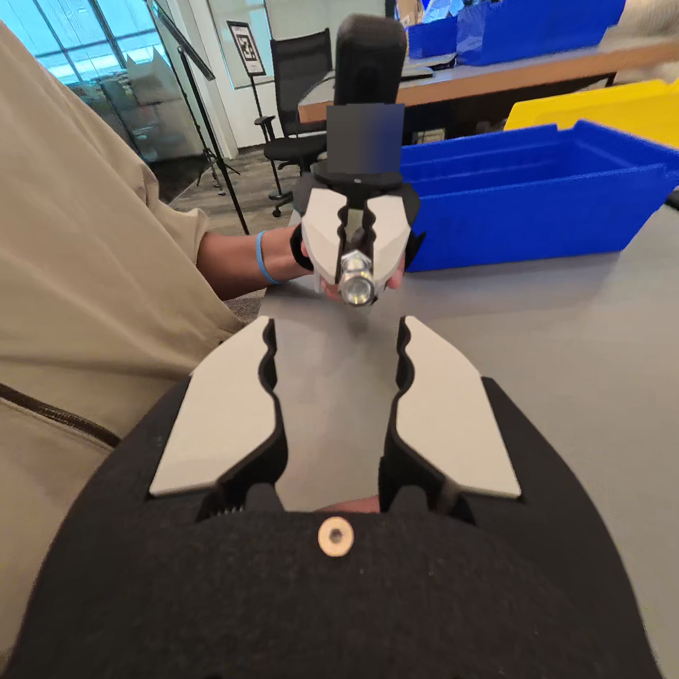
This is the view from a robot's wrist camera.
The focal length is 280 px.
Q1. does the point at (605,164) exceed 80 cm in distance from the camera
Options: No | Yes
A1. No

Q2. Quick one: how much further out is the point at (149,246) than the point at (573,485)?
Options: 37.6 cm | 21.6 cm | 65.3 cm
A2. 21.6 cm

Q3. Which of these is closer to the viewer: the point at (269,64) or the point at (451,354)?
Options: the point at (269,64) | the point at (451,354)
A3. the point at (451,354)

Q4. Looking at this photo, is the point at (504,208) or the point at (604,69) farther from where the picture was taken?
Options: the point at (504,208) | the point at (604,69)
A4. the point at (604,69)

